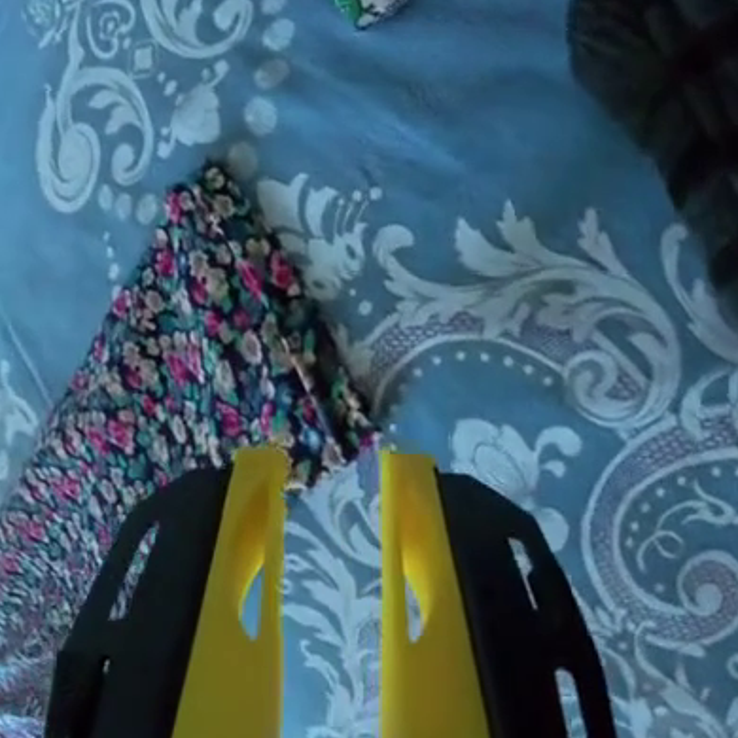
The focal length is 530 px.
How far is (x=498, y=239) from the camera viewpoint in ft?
0.561

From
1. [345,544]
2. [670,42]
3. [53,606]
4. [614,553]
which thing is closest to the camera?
[670,42]

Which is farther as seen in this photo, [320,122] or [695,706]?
[320,122]

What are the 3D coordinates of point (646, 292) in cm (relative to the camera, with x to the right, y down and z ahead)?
(8.4, -2.6, 15.1)

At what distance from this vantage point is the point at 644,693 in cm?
15.1

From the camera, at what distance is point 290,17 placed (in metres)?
0.203

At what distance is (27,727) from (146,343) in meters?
0.492

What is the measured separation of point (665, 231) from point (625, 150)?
0.028m

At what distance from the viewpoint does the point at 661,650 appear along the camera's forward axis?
5.88 inches

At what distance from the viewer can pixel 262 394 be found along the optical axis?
0.212 metres

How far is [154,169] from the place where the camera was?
24.4 cm

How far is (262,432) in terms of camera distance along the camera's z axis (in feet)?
0.701

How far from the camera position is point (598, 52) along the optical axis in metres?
0.133

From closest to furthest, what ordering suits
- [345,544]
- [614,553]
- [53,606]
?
[614,553] < [345,544] < [53,606]

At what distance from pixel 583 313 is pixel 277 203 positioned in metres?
0.125

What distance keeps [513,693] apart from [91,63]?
35.4cm

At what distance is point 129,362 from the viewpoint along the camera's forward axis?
259 mm

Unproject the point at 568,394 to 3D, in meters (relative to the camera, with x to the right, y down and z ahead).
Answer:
(0.064, 0.007, 0.163)

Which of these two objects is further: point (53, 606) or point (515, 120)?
point (53, 606)

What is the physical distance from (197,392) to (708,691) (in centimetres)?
24.1

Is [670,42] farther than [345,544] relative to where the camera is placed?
No

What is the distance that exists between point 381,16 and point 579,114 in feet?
0.262

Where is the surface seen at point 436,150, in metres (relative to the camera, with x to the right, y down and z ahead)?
(0.024, -0.076, 0.179)
